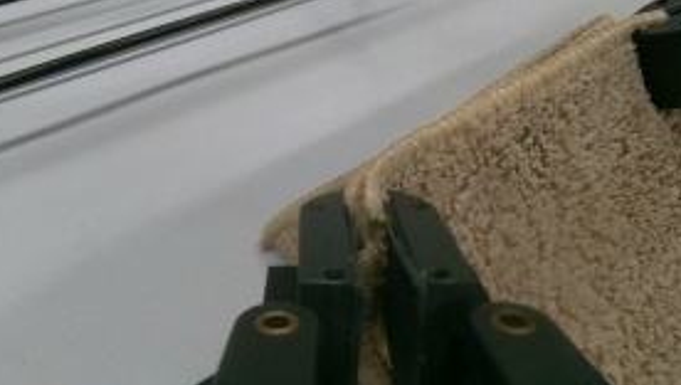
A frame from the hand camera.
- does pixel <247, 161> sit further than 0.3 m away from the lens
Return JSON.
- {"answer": false}
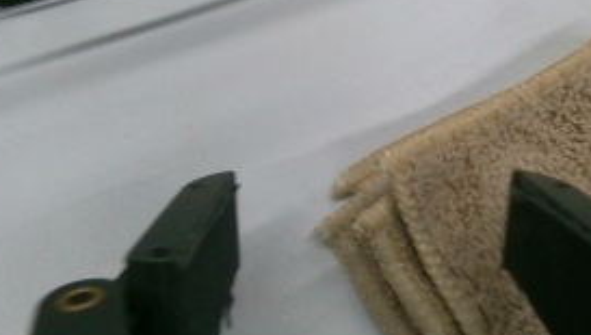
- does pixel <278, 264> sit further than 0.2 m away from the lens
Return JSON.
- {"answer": false}
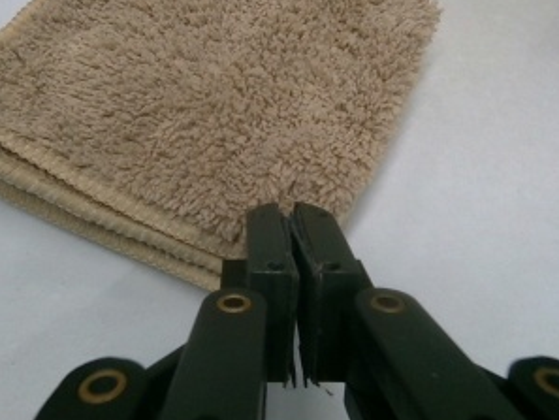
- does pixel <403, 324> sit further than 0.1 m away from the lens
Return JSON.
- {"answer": false}
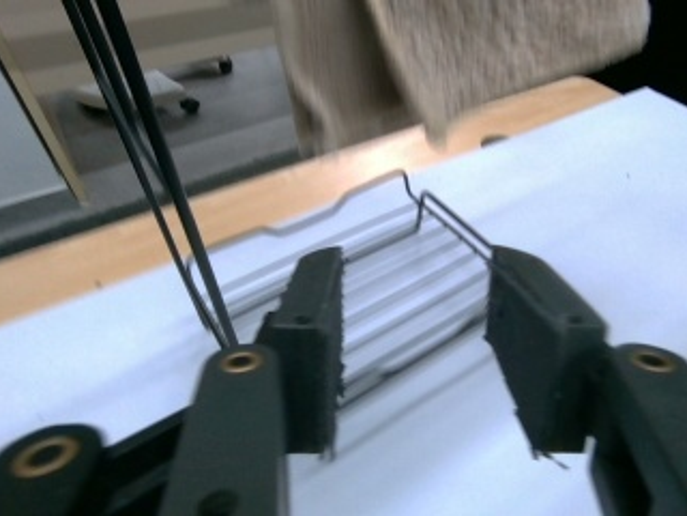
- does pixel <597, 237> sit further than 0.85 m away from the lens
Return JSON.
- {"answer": false}
